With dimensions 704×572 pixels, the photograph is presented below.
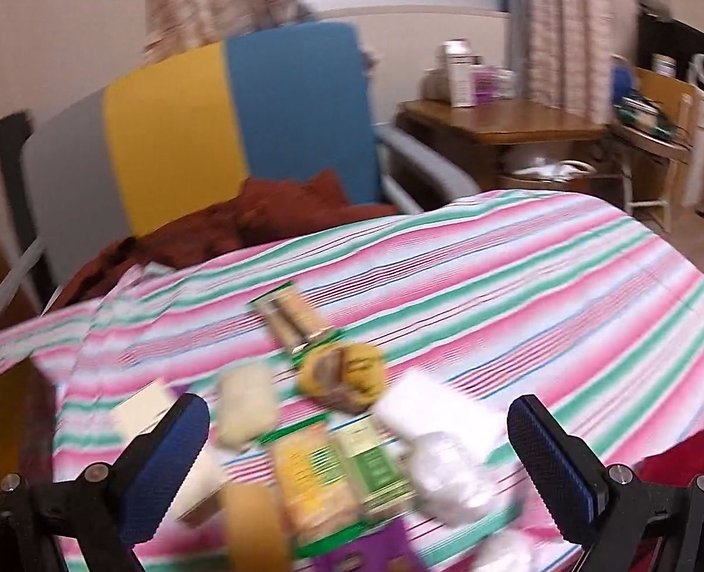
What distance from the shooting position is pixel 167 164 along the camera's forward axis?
2.714 ft

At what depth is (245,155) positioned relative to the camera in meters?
0.896

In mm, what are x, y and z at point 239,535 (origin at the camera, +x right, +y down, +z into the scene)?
(-69, 154, 172)

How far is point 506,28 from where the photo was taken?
108.3 centimetres

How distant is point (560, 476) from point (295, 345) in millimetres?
302

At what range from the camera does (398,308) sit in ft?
1.263

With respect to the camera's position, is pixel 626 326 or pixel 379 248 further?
pixel 379 248

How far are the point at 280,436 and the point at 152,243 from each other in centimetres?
68.2

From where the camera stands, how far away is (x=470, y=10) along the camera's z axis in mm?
1075

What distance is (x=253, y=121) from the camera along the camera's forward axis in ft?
2.852

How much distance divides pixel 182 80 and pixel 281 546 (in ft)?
3.329

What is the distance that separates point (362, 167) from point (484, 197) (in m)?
0.546

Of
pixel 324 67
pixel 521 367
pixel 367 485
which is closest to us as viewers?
pixel 367 485

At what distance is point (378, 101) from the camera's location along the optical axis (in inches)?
47.79

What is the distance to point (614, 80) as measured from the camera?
1164 mm

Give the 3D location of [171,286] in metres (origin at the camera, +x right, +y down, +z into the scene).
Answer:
(-0.259, 0.000, 0.467)

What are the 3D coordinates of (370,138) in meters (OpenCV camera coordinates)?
(0.057, -0.443, 1.009)

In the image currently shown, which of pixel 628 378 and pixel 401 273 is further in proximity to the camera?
pixel 401 273

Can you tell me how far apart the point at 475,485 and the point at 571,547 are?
9.8 centimetres

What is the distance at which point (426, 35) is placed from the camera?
111.2 cm

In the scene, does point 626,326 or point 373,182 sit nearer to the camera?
point 626,326

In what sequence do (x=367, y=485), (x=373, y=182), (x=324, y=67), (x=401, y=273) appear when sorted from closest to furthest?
(x=367, y=485), (x=401, y=273), (x=324, y=67), (x=373, y=182)

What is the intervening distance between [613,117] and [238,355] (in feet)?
5.571
